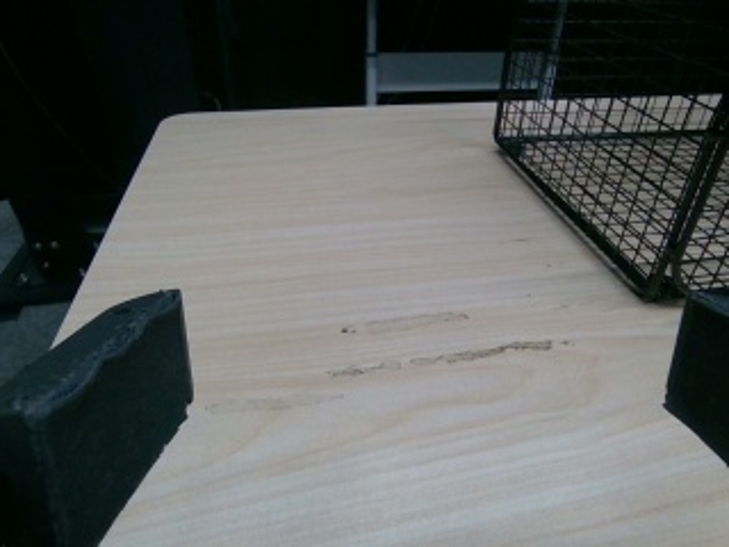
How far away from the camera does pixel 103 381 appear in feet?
0.206

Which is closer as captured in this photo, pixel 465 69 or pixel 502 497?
pixel 502 497

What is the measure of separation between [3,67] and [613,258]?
1.349 metres

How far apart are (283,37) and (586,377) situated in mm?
1730

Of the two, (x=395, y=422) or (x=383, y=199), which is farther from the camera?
(x=383, y=199)

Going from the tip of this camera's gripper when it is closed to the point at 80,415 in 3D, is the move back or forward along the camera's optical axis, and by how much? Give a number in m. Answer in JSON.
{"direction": "back", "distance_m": 0.053}

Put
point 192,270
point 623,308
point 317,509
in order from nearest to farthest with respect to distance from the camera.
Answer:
point 317,509 → point 623,308 → point 192,270

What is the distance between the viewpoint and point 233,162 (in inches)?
14.28

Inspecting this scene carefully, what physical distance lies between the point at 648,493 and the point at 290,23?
1.774 m

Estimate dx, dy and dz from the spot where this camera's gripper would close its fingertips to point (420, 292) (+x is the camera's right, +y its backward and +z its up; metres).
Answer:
(0.012, -0.123, -0.003)

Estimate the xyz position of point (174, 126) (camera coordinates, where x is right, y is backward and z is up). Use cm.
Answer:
(-16.3, -42.7, 12.6)

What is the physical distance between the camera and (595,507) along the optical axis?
14.6 centimetres

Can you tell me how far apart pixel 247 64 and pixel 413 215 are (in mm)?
1608

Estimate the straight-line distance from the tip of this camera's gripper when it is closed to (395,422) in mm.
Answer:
76

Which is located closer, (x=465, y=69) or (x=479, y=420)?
(x=479, y=420)

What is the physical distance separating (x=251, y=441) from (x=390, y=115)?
0.355m

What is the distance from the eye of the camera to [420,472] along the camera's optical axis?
0.157 metres

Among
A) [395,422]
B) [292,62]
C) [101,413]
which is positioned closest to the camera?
[101,413]

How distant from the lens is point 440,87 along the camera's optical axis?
4.966 feet

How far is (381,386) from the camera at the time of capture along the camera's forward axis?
0.187m

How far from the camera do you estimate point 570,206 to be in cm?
29.0

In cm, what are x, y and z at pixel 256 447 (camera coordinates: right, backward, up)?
(-3.6, -16.5, -5.8)

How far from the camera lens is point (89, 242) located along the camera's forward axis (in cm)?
140.2

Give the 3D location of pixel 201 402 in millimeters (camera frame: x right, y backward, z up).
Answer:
(-59, -182, -47)

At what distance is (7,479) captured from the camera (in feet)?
0.174

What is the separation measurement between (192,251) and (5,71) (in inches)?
47.02

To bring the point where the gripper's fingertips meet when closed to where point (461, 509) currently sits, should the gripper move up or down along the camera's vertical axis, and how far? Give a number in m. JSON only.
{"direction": "down", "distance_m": 0.064}
